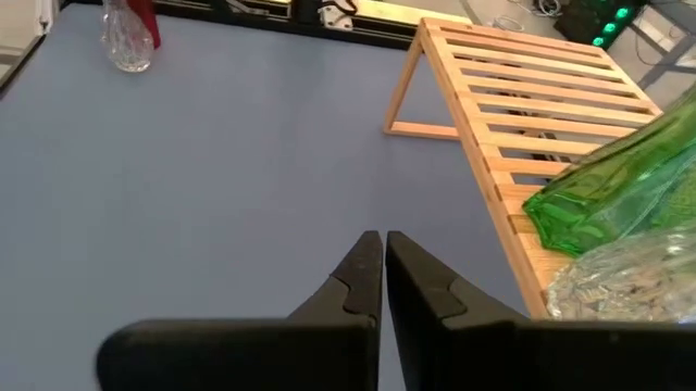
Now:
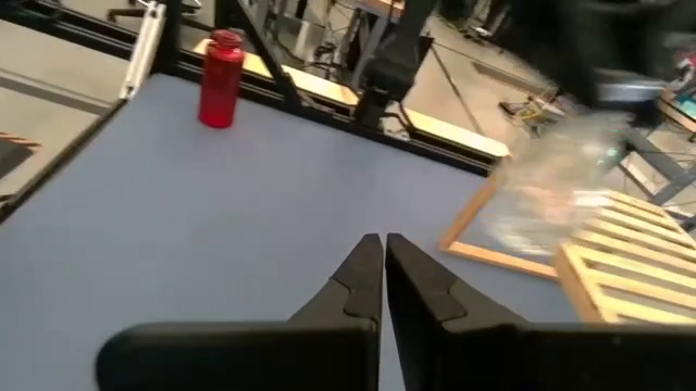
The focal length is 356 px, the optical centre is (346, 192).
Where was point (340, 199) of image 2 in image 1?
[279, 100]
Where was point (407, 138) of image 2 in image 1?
[350, 28]
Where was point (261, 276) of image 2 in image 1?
[199, 180]
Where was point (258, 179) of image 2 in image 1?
[190, 94]
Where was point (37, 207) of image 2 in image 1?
out of view
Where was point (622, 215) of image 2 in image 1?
[545, 60]
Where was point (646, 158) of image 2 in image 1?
[661, 10]
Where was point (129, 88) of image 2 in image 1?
[43, 24]
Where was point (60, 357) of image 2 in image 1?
[19, 265]
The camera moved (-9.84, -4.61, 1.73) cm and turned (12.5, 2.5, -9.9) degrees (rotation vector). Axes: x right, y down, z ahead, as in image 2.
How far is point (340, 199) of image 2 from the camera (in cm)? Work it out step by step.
Match in image 1: (279, 100)
Lens distortion: small
With the camera's turn undone = (279, 100) rotated by (-12.5, -2.5, 9.9) degrees = (275, 168)
Parallax in x = 275 - 340 = -65 px
Pixels from centre = 275 - 346 = -71 px
Depth = (focal length * move right - pixels from centre * move ahead) / parallax = (356 * (-9.84) - (-71) * 1.73) / (-65) = (-3503.04 - (-122.83)) / (-65) = -3380.21 / (-65) = 52.0 cm
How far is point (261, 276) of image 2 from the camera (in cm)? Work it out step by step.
Match in image 1: (199, 180)
Lens distortion: small
With the camera's turn undone = (199, 180) rotated by (-12.5, -2.5, 9.9) degrees = (177, 231)
Parallax in x = 177 - 261 = -84 px
Pixels from centre = 177 - 346 = -169 px
Depth = (focal length * move right - pixels from centre * move ahead) / parallax = (356 * (-9.84) - (-169) * 1.73) / (-84) = (-3503.04 - (-292.37)) / (-84) = -3210.67 / (-84) = 38.2 cm
